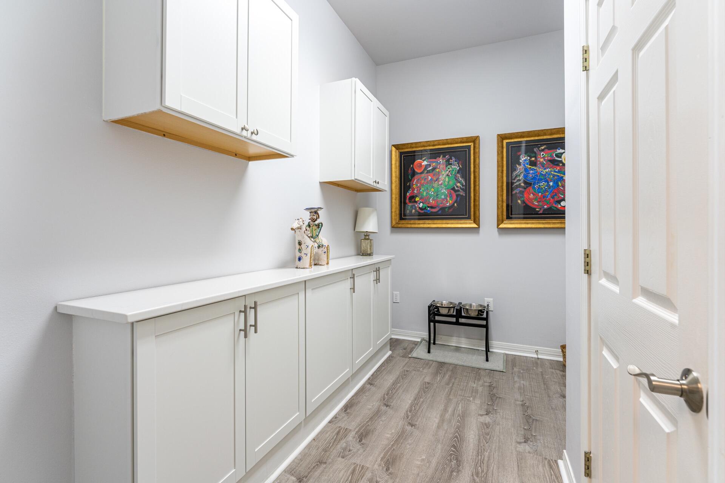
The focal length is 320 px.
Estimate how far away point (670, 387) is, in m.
0.541
